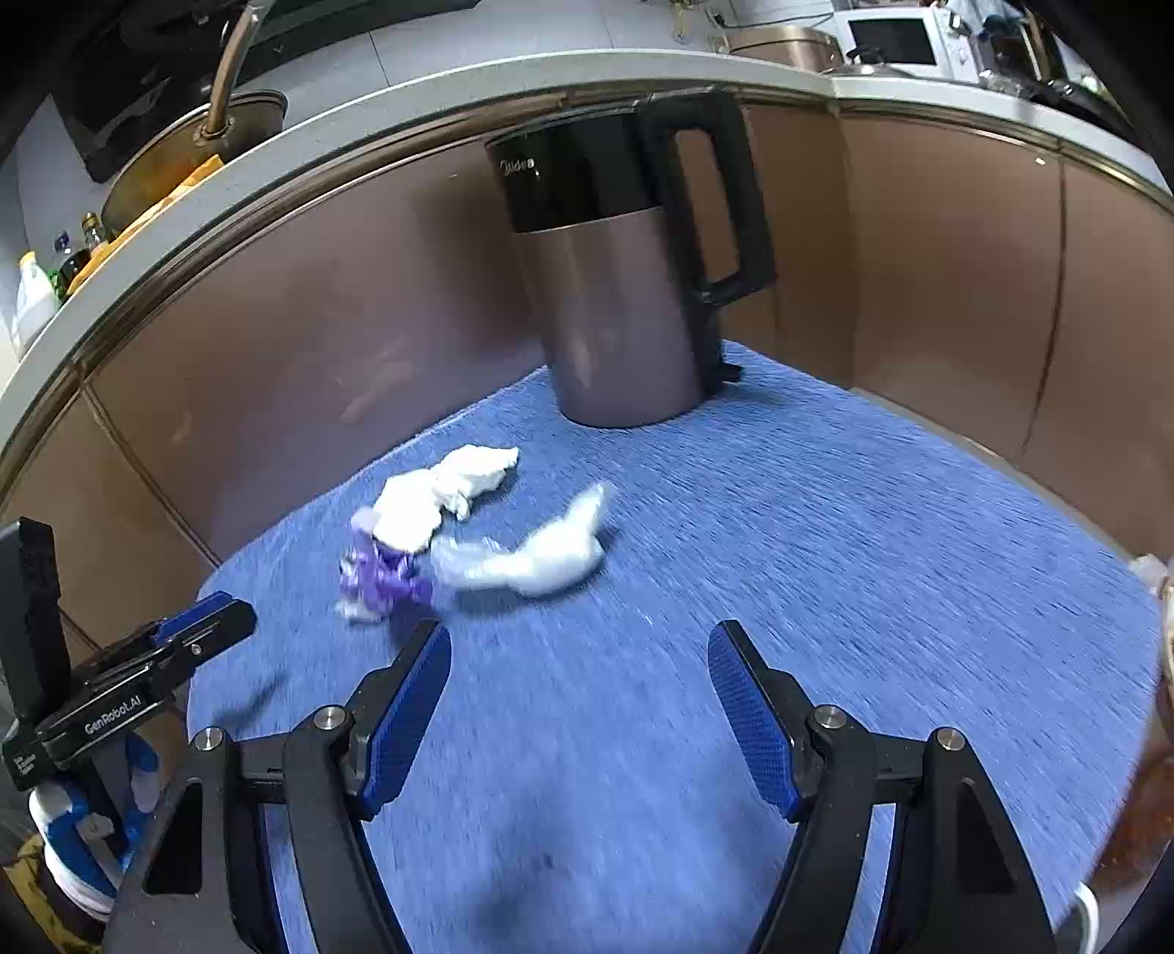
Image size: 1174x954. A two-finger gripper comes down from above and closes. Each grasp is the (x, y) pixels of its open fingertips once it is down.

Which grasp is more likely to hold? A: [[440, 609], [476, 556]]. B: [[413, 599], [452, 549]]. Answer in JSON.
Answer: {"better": "A", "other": "slips"}

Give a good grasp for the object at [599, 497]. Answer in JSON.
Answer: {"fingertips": [[499, 621], [507, 542]]}

